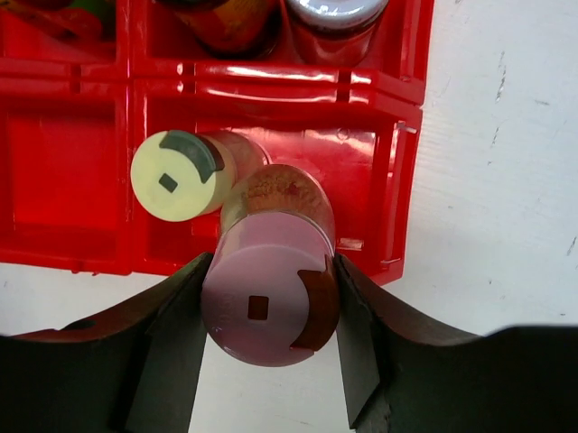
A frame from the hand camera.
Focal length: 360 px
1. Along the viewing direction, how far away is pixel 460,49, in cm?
Estimated at 25.5 cm.
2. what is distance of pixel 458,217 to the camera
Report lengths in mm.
It's about 273 mm away.
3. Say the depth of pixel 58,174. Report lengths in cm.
It's about 29.6 cm away.
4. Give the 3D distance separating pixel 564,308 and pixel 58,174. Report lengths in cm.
Straight line: 42.6 cm.
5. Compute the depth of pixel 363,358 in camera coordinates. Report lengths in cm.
Looks like 8.5 cm.
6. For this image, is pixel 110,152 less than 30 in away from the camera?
Yes.
